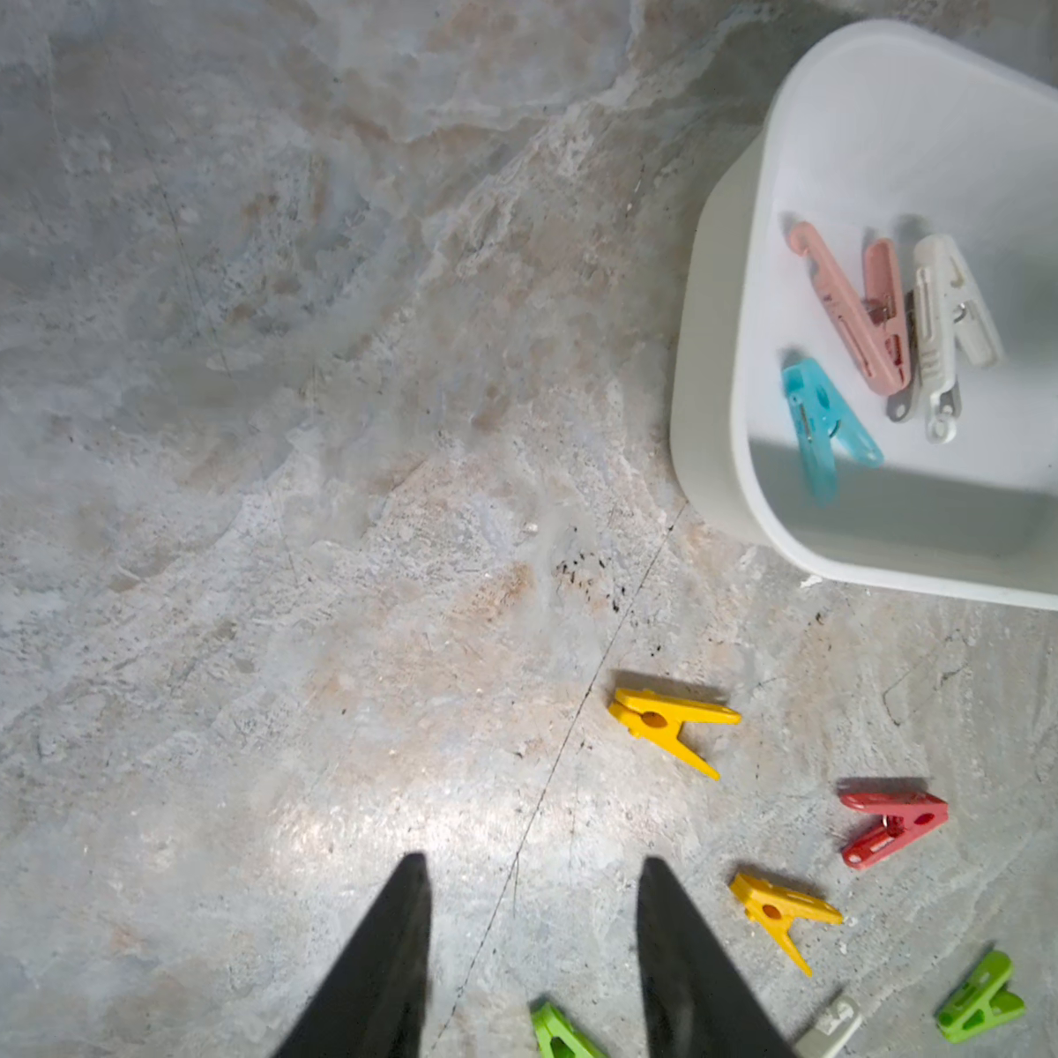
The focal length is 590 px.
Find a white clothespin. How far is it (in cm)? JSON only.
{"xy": [952, 317], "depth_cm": 25.3}
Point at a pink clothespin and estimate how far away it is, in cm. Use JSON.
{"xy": [870, 321], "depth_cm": 26.3}
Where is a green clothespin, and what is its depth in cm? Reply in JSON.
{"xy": [981, 1004], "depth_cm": 29.8}
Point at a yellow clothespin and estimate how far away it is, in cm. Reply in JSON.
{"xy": [652, 714], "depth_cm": 24.4}
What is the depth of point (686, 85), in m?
0.24
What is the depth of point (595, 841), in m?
0.25
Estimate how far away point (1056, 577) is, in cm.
28.5
